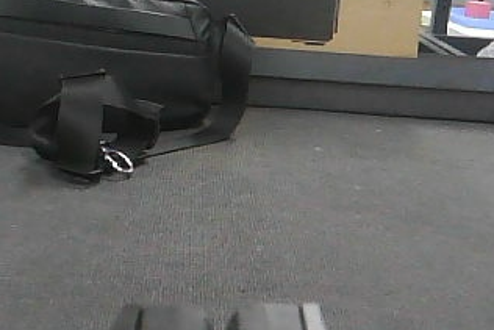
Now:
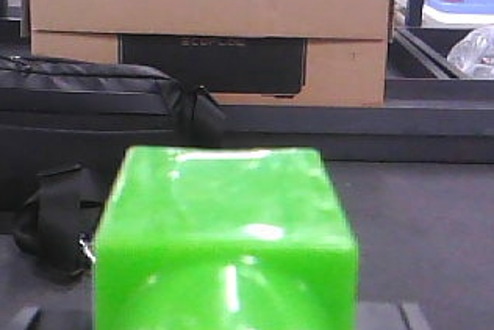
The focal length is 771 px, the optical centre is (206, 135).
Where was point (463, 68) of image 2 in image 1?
hidden
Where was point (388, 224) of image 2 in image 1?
[423, 161]
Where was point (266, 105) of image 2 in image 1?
[296, 50]
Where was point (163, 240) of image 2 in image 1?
moved
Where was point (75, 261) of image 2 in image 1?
[95, 161]
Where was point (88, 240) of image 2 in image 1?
[108, 147]
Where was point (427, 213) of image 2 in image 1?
[464, 156]
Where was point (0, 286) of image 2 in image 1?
[14, 183]
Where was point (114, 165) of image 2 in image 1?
[138, 86]
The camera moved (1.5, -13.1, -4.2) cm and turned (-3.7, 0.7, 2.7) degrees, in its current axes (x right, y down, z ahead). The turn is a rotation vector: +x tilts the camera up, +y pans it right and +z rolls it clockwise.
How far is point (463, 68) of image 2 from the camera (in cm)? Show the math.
In image 1: hidden, so can't triangulate
Depth by eye: about 171.3 cm
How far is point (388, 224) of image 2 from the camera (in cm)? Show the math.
In image 1: (423, 161)
Lens distortion: small
Corrected for the turn = (423, 161) rotated by (3.7, -0.7, -2.7) degrees = (413, 101)
Disparity in y = 101 - 224 = -123 px
Pixels from centre = 101 - 135 = -34 px
Depth = (focal length * move down - pixels from centre * move ahead) / disparity = (771 * (-13.1) - (-34) * (-4.2)) / (-123) = (-10100.1 - 142.8) / (-123) = -10242.9 / (-123) = 83.3 cm
